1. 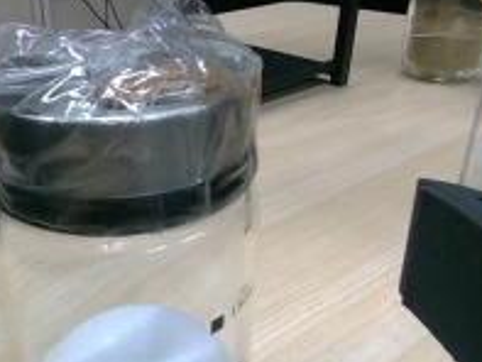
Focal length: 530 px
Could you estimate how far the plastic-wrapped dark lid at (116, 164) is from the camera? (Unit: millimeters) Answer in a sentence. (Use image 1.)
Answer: The image puts the plastic-wrapped dark lid at (116, 164) at a depth of 80 mm.
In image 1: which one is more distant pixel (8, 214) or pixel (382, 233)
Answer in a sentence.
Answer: Of pixel (8, 214) and pixel (382, 233), the camera is farther from pixel (382, 233).
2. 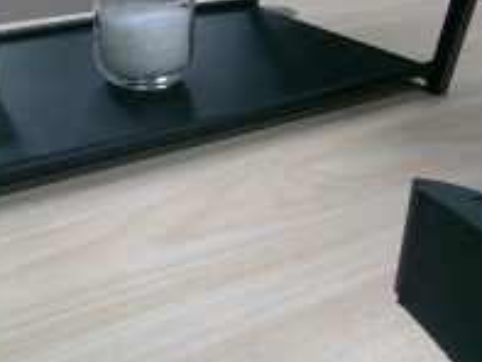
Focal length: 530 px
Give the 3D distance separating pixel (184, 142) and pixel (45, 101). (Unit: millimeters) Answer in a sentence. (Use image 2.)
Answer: A string stretched from pixel (184, 142) to pixel (45, 101) would measure 85 mm.
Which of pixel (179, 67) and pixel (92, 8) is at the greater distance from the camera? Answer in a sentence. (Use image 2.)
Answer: Of pixel (179, 67) and pixel (92, 8), the more distant from the viewpoint is pixel (92, 8).
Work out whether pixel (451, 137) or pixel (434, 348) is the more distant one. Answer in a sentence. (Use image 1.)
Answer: Comparing pixel (451, 137) with pixel (434, 348), the object at greater depth is pixel (451, 137).
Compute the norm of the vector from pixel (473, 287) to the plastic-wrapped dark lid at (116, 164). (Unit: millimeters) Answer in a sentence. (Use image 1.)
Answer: Pixel (473, 287) and the plastic-wrapped dark lid at (116, 164) are 57 mm apart.
